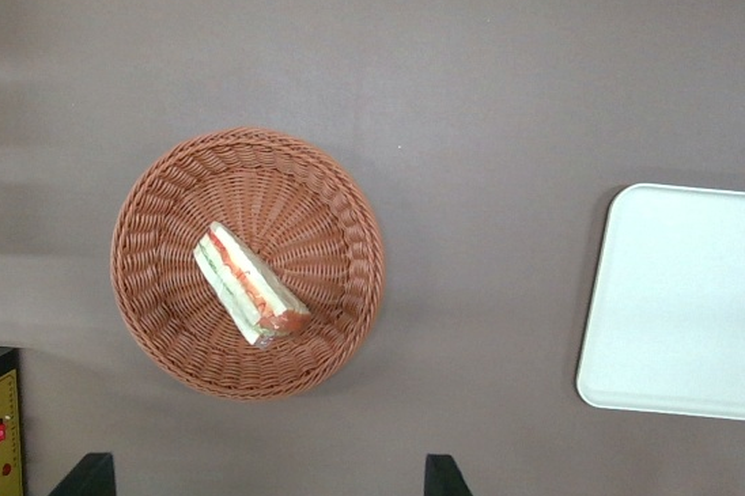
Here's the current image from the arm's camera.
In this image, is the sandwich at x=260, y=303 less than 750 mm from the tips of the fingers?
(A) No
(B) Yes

(B) Yes

